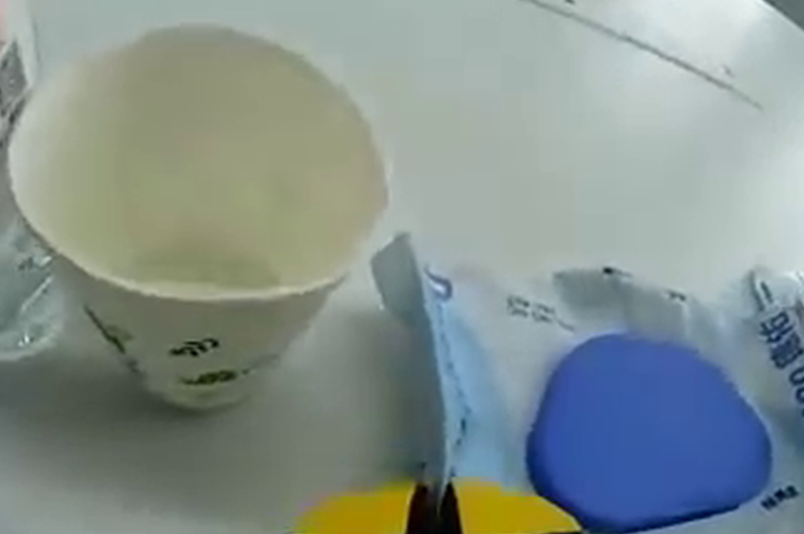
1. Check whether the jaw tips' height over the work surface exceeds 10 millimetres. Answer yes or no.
yes
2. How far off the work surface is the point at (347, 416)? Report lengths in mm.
It's 0 millimetres up.
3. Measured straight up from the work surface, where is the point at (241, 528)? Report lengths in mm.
It's 0 millimetres up.
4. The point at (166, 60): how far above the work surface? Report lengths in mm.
Its height is 76 millimetres.
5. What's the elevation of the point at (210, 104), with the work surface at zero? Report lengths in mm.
Its height is 68 millimetres.
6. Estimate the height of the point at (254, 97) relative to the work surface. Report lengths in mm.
It's 72 millimetres up.
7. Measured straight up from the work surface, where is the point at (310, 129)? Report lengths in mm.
Its height is 73 millimetres.
